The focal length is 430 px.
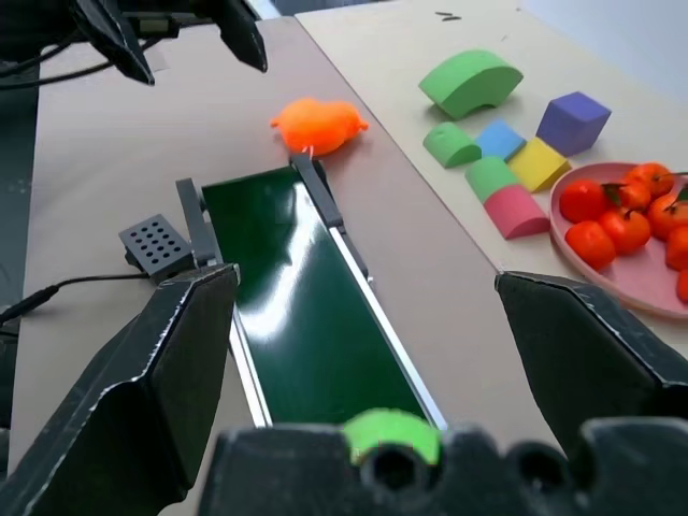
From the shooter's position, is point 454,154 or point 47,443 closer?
point 47,443

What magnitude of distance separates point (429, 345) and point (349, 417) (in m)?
0.119

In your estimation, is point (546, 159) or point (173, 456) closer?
point (173, 456)

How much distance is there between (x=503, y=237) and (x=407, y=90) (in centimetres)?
27.5

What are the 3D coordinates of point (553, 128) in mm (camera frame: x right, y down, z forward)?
(242, -143, 484)

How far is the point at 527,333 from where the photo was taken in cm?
9.1

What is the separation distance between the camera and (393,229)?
40.4cm

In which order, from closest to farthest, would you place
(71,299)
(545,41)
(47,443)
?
1. (47,443)
2. (71,299)
3. (545,41)

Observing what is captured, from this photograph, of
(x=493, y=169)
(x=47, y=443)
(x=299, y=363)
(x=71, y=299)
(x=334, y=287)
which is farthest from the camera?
(x=493, y=169)

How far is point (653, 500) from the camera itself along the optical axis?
0.044m

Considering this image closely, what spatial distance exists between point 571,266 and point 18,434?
0.438m

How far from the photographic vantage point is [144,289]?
1.144ft

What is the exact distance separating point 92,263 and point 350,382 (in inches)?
10.25

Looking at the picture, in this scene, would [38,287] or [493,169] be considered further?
[493,169]

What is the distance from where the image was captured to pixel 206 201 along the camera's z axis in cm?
32.9

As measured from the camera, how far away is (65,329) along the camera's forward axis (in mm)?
324

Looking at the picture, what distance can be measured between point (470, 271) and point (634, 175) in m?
0.203

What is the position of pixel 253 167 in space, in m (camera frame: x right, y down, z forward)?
(-0.091, -0.093, 0.456)

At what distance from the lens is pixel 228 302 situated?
0.097 metres

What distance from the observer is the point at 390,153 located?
0.483 m

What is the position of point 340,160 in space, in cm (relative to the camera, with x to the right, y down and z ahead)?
(0.1, -10.3, 47.0)

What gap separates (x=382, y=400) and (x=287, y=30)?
25.45 inches

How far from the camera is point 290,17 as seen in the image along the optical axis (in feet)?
2.379
